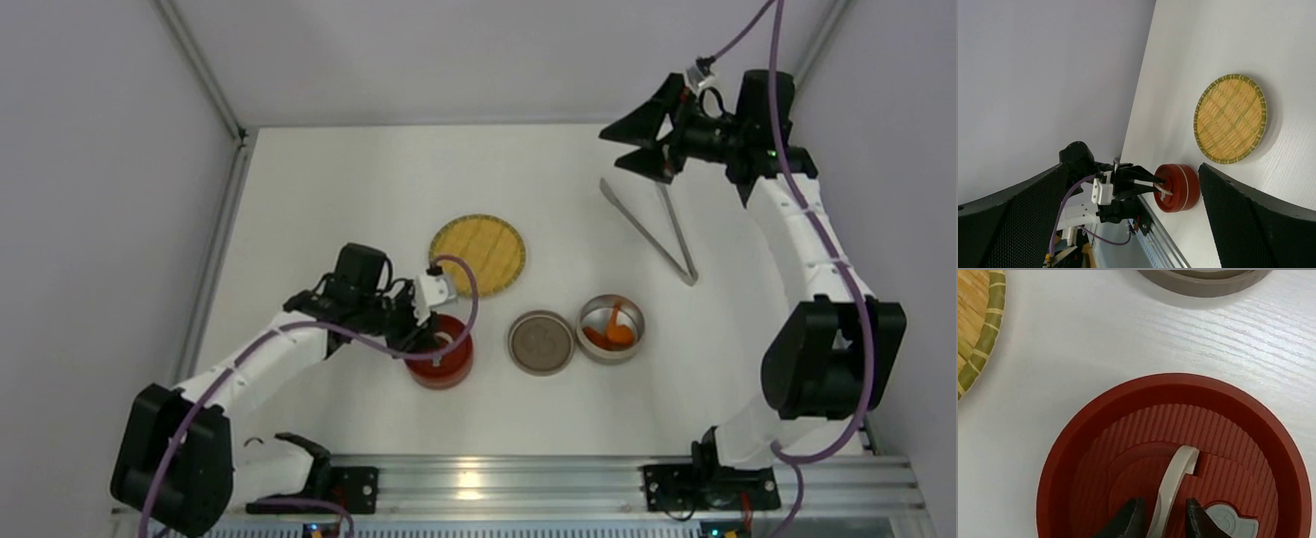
[request] does the gripper need to shift left to line up with the ribbed red lid at pixel <1088, 479>
[reply] yes
[request] By how much should the gripper move forward to bring its tips level with the ribbed red lid at pixel <1088, 479> (centimetres)?
[reply] 1.5 centimeters
[request] Robot, is the upright grey handle at pixel <1174, 483> under 3 centimeters from your finger tips?
[reply] yes
